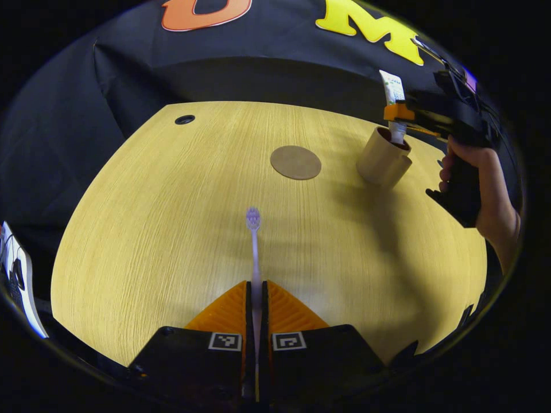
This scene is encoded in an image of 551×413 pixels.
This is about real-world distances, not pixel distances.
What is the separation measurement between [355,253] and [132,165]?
39.5 centimetres

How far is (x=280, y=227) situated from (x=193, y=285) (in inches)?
4.98

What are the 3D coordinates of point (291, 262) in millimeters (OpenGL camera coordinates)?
(19, -70, -194)

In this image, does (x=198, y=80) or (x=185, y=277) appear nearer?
(x=185, y=277)

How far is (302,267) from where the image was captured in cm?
19.1

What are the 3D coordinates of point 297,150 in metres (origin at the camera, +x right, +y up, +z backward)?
(0.040, 0.115, -0.316)

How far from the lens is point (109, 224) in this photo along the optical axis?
0.585 feet

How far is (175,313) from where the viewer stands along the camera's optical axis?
0.450 feet

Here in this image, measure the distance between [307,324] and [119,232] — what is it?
0.819 ft

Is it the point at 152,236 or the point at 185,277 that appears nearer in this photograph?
the point at 185,277

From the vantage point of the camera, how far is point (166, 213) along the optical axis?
8.15 inches

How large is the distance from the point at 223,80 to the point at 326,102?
0.328m

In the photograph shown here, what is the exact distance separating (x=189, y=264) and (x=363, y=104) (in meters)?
0.660

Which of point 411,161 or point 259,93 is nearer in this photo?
point 411,161

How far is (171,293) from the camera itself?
149mm

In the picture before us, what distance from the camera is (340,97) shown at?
1.470ft

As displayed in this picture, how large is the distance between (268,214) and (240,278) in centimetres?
9.6

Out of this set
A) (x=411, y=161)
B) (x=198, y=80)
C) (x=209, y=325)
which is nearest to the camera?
(x=209, y=325)

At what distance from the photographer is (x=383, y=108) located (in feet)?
1.482

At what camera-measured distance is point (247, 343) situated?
6.3 cm

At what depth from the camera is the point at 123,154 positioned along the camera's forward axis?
0.265 meters

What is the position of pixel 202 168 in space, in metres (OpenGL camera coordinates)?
(-0.113, 0.067, -0.262)

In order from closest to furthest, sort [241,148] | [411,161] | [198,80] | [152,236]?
1. [152,236]
2. [411,161]
3. [241,148]
4. [198,80]
